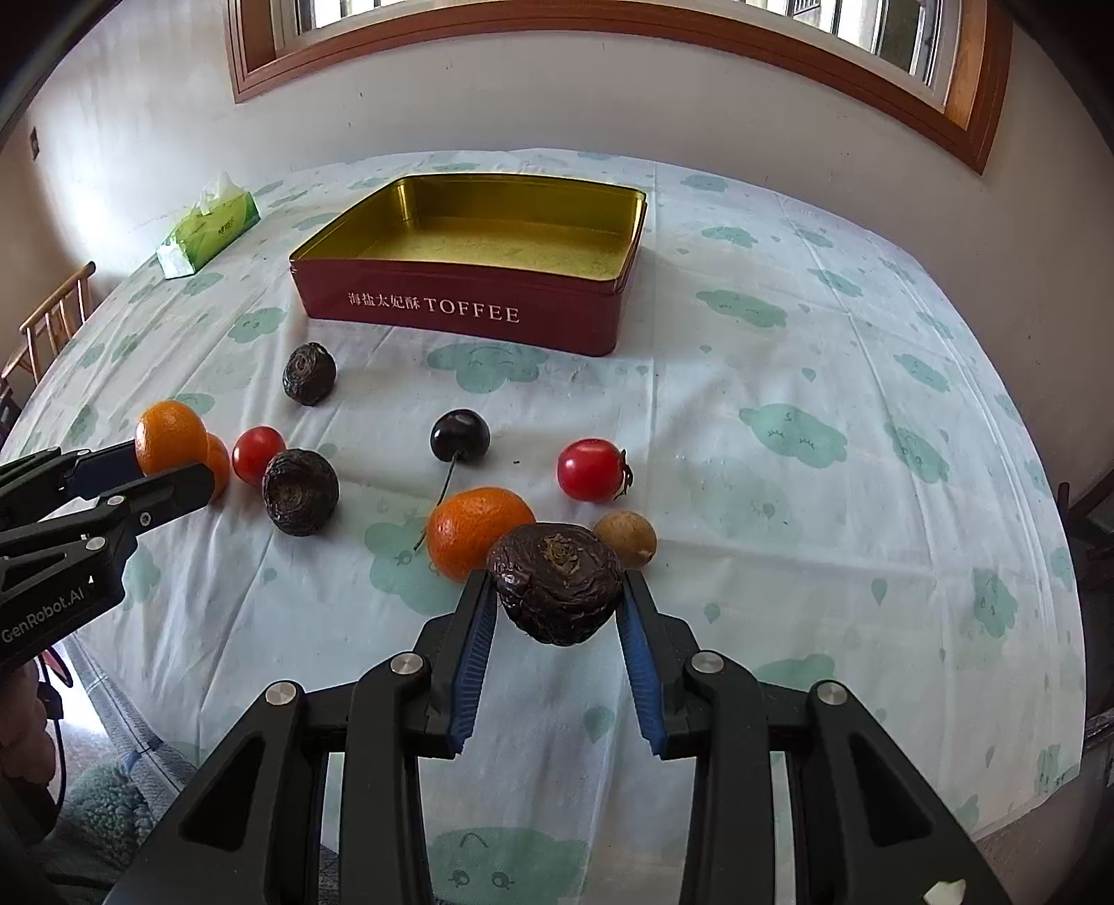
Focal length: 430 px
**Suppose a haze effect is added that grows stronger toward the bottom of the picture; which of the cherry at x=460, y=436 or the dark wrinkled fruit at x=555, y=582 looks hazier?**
the dark wrinkled fruit

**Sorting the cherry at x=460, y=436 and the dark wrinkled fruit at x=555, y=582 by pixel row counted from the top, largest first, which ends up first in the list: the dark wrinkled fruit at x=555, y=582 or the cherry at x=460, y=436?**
the dark wrinkled fruit

